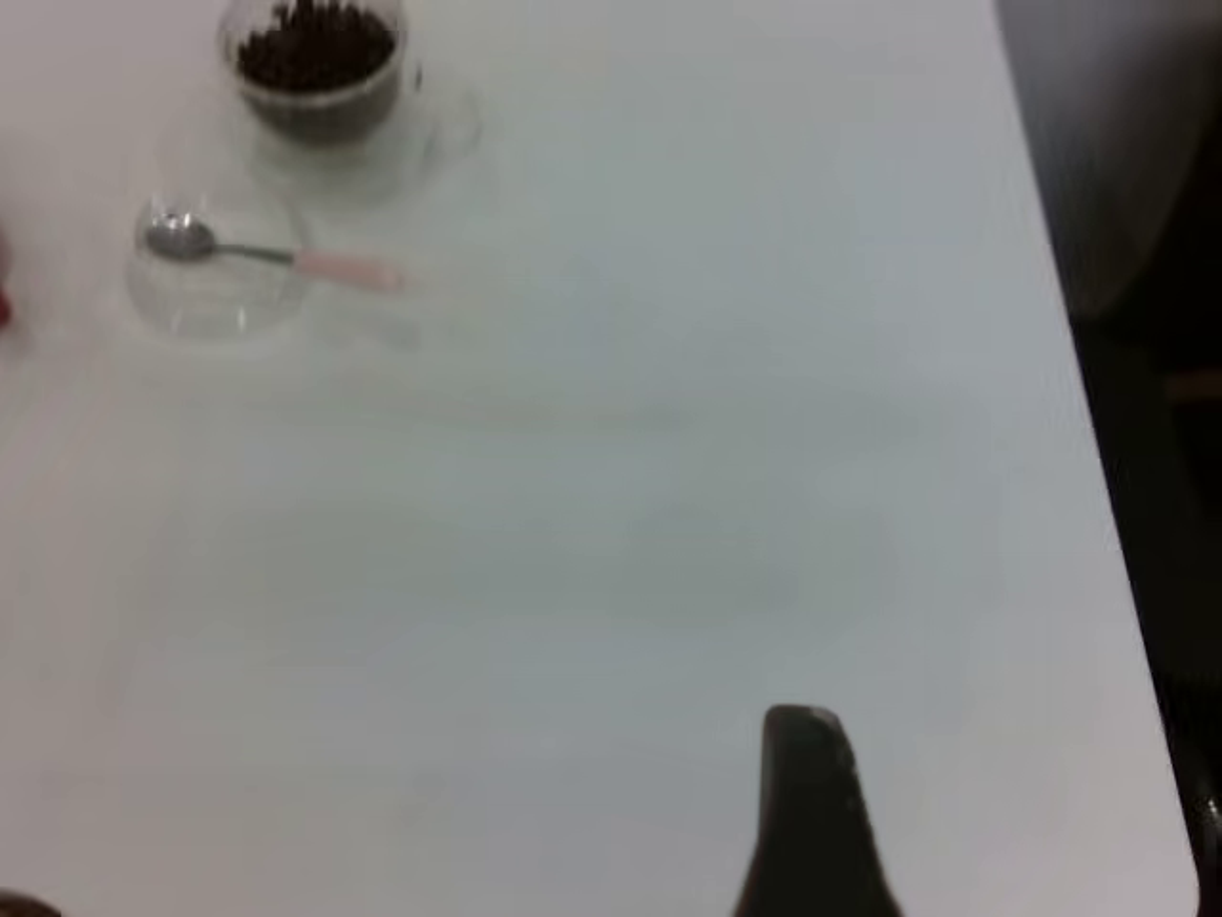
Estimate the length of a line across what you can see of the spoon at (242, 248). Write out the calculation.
Real size ≈ 12.8 cm
Edge pixels: (144, 229), (404, 281)
Size in pixels = √((404 − 144)² + (281 − 229)²) = 265 px
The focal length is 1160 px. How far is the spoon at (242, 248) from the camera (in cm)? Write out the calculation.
Distance = focal length × real size ÷ size in pixels = 1160 × 12.8 ÷ 265 = 56.0 cm
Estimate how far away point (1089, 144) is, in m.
0.972
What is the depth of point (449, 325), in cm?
54.7
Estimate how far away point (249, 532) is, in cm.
49.4
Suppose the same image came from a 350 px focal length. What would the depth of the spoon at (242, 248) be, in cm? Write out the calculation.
Distance = focal length × real size ÷ size in pixels = 350 × 12.8 ÷ 265 = 16.9 cm
